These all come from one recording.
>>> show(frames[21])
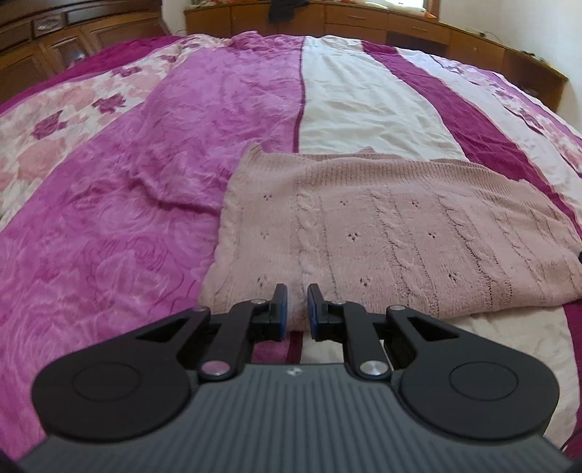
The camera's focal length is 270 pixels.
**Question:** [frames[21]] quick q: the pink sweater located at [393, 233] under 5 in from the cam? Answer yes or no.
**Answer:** no

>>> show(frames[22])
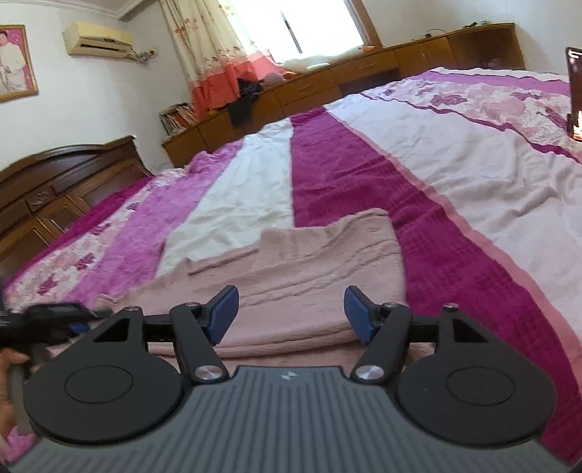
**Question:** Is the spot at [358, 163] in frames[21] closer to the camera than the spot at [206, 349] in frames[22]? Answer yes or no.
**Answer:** no

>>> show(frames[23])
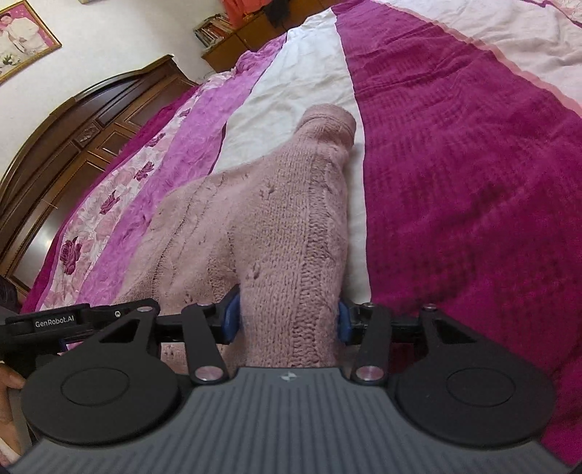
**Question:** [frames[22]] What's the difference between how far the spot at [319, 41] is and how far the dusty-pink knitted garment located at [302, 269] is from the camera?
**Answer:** roughly 81.0 in

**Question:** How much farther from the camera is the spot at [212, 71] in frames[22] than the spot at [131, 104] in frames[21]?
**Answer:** 66.8 in

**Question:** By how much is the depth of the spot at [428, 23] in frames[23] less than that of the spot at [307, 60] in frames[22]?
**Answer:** 74.0 in

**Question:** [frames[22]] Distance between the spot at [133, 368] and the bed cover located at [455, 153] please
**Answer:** roughly 17.1 in

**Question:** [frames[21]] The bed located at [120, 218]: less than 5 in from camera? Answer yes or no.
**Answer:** no

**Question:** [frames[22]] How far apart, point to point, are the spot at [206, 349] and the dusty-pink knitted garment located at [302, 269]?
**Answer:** roughly 9.0 in

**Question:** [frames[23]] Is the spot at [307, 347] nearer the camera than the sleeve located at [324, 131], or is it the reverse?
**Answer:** the spot at [307, 347]

